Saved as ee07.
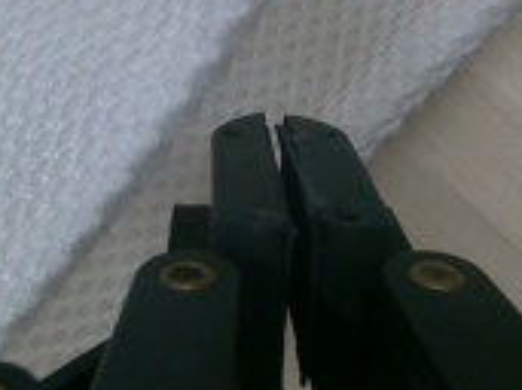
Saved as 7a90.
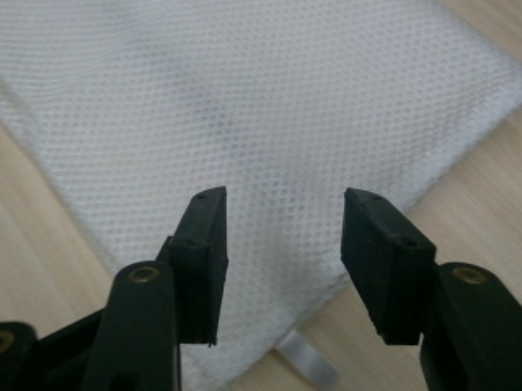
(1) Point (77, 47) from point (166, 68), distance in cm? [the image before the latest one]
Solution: about 1.7 centimeters
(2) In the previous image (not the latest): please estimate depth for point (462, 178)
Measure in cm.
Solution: about 12.8 centimeters
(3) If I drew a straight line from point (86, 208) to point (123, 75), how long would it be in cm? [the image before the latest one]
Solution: about 2.2 centimeters
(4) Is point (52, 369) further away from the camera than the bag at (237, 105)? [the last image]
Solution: nope
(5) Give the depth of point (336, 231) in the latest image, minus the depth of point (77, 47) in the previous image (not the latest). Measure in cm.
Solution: 4.8 centimeters
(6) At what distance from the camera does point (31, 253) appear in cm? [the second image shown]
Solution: about 15.8 centimeters
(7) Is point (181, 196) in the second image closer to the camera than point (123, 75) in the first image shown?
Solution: nope
